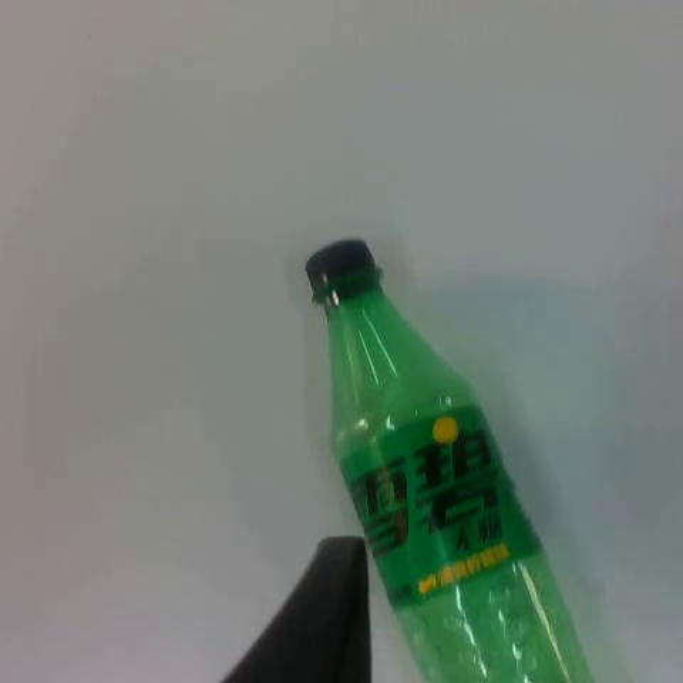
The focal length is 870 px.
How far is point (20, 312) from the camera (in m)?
0.388
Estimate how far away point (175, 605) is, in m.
0.358
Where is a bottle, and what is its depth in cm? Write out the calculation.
Pixel: (464, 569)
Opposite edges: (356, 506), (496, 448)
Span in pixels = sqrt((496 - 356)**2 + (506 - 448)**2) = 152 px
True span ~ 5.9 cm
Distance from the camera = focal length * true span / span in pixels = 870 * 5.9 / 152 = 33.8 cm
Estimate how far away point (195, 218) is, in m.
0.404
